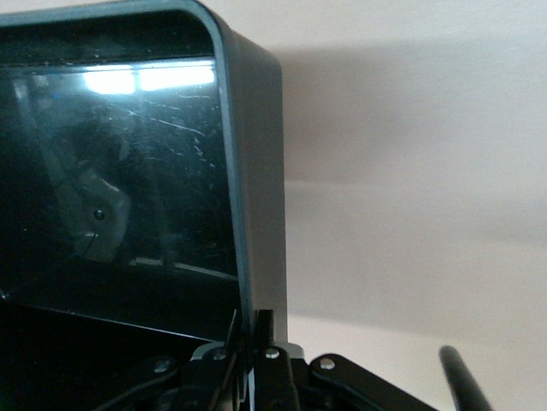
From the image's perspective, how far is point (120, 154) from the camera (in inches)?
9.38

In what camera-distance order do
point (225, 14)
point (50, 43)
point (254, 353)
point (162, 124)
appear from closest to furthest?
1. point (254, 353)
2. point (50, 43)
3. point (162, 124)
4. point (225, 14)

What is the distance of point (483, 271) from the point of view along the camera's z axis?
0.282m

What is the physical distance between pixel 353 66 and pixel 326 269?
18.4 centimetres

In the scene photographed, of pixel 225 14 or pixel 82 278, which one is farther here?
pixel 82 278

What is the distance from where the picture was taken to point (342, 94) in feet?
0.827

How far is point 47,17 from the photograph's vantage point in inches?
4.16

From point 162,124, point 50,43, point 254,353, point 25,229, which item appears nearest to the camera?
point 254,353

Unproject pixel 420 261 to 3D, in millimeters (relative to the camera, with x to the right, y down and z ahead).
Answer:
(129, 49, 294)

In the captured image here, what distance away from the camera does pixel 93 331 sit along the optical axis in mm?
273

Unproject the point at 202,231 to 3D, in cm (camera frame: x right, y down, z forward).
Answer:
(-5.6, 1.9, 25.1)

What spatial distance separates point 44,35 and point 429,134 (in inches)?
9.40

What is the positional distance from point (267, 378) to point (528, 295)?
285 millimetres

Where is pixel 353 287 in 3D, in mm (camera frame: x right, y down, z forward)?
(76, 79, 325)

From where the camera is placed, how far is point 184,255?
26.6cm

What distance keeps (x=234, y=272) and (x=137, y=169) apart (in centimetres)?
10.6

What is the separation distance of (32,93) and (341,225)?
0.852 ft

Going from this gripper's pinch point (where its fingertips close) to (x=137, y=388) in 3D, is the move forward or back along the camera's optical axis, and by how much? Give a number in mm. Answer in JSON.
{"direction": "back", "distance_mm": 65}

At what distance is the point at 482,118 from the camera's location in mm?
233

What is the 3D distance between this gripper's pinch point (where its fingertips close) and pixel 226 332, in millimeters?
98

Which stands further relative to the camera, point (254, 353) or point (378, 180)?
point (378, 180)

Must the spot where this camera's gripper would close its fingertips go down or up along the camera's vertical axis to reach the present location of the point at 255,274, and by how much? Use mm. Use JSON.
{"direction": "up", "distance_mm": 33}

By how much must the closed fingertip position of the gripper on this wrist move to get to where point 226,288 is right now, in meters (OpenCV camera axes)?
(-0.028, 0.006, 0.101)

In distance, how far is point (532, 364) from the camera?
1.007 feet

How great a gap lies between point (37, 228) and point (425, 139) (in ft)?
1.079

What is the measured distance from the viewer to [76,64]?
0.208 metres

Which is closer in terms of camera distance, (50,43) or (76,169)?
(50,43)
